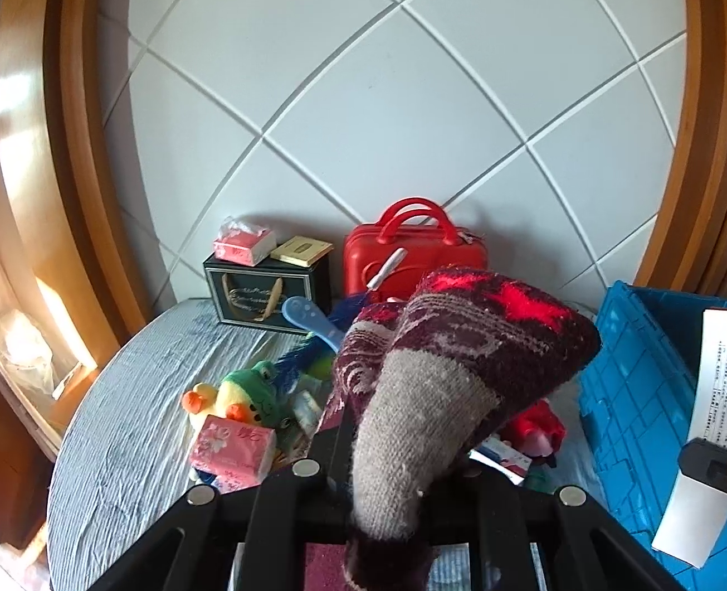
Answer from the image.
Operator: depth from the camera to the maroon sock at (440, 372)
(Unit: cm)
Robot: approx. 8.2 centimetres
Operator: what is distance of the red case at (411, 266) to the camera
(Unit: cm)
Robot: approx. 67.6 centimetres
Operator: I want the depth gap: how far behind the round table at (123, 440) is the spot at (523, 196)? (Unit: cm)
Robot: approx. 21.2 centimetres
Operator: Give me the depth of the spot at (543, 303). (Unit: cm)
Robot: approx. 10.9 centimetres
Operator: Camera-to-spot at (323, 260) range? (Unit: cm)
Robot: approx. 76.8 centimetres
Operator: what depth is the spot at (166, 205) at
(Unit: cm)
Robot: approx. 79.4 centimetres
